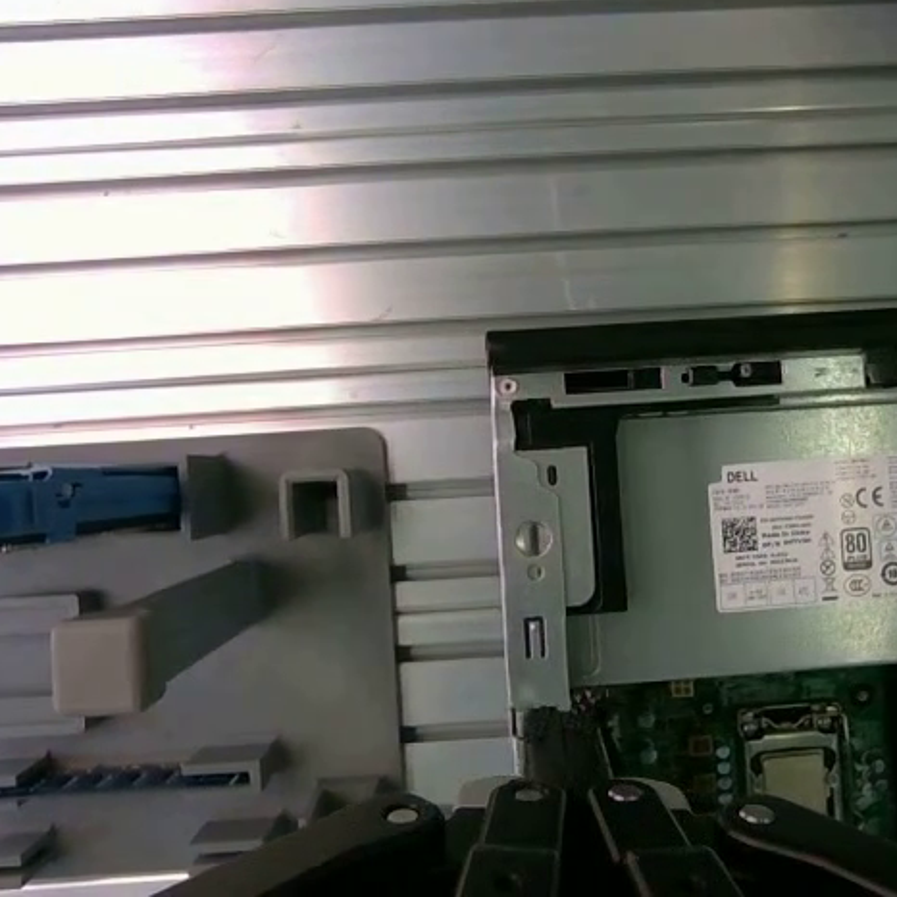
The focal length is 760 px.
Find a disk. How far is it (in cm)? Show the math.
Position in the image: (66, 503)
Edges: (72, 468), (77, 535)
Apparent size = √((77 - 72)² + (535 - 468)²) = 67 px
Physical size ≈ 2.3 cm
Distance from the camera = focal length × physical size / apparent size = 760 × 2.3 / 67 = 26.1 cm
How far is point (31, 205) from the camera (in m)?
0.374
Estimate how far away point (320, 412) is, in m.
0.375
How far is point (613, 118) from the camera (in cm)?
38.0
